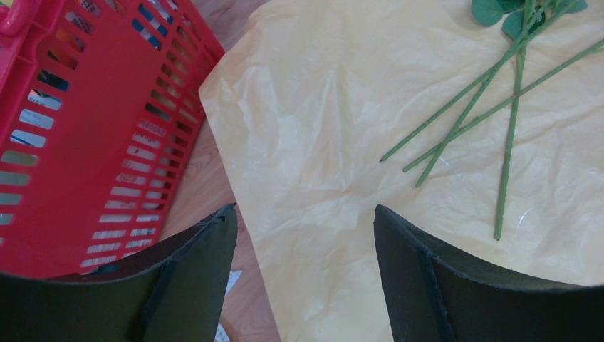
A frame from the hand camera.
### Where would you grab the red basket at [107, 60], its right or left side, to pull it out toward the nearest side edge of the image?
left

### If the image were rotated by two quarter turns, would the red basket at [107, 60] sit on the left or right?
right

